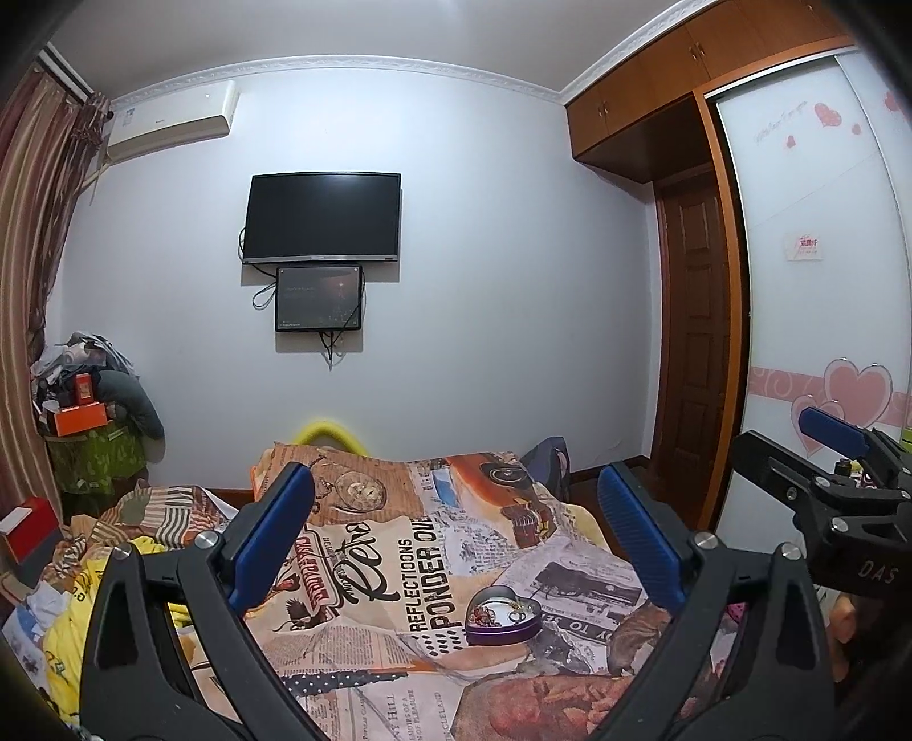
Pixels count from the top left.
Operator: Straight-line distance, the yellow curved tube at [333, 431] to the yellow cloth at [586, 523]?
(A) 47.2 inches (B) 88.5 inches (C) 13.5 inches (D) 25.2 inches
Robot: A
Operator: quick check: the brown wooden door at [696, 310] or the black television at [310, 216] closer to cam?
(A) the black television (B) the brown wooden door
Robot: A
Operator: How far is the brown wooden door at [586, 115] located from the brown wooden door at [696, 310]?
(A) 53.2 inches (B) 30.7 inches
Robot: A
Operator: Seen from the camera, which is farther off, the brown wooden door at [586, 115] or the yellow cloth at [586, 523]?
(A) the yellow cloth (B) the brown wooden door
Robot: B
